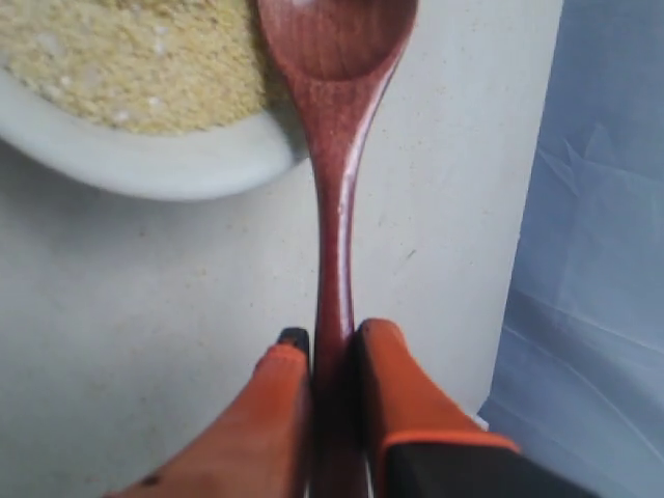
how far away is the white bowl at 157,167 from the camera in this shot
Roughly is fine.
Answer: 11 cm
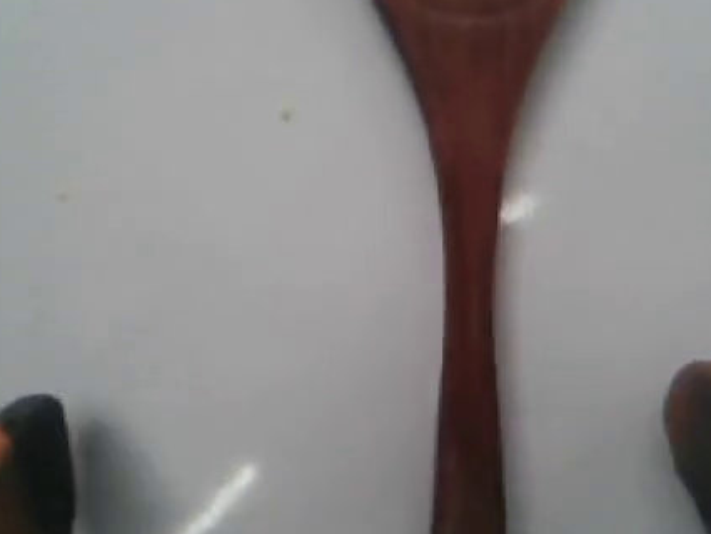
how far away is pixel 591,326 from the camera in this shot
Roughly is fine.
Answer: 14 cm
